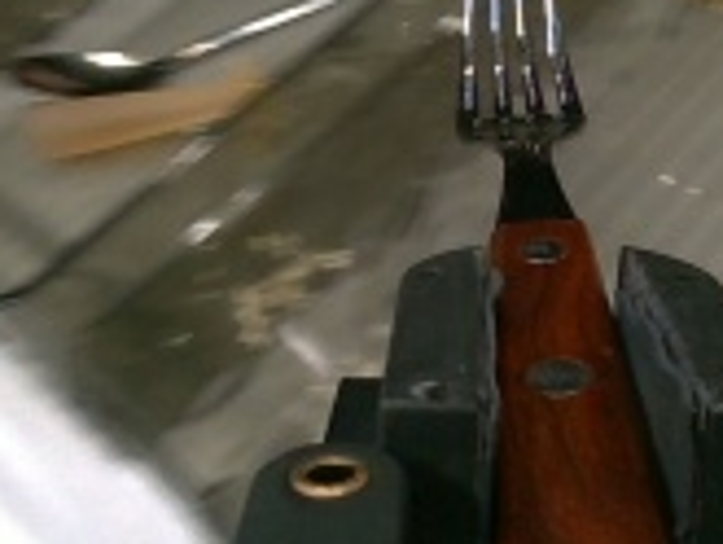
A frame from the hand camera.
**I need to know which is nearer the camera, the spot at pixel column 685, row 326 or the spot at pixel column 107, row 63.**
spot at pixel column 685, row 326

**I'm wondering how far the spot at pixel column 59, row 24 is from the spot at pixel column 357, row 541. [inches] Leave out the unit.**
14.1

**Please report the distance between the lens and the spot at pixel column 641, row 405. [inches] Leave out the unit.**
3.4

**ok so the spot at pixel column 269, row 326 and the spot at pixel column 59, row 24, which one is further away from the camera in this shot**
spot at pixel column 59, row 24

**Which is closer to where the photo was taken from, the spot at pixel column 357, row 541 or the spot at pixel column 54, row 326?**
spot at pixel column 357, row 541

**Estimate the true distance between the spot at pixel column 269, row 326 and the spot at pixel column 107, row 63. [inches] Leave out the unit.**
6.6

